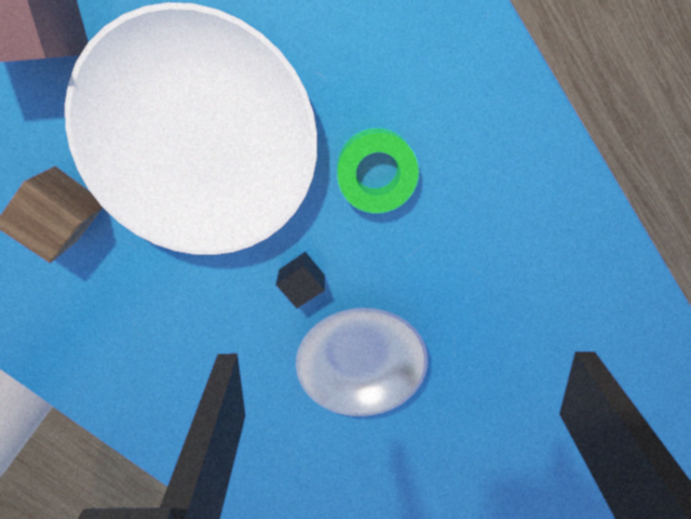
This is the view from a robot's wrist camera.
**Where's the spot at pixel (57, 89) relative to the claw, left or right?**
Left.

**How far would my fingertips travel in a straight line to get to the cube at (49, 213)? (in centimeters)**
29.2 centimetres.

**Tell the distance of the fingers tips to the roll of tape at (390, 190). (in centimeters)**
22.9 centimetres.

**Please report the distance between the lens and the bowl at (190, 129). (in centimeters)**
34.3 centimetres.

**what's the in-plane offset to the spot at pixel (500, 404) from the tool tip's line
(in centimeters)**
Right by 13.1 centimetres, down by 23.7 centimetres.

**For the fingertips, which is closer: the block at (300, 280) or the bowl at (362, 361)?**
The block.

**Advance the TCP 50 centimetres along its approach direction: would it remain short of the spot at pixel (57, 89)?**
No.

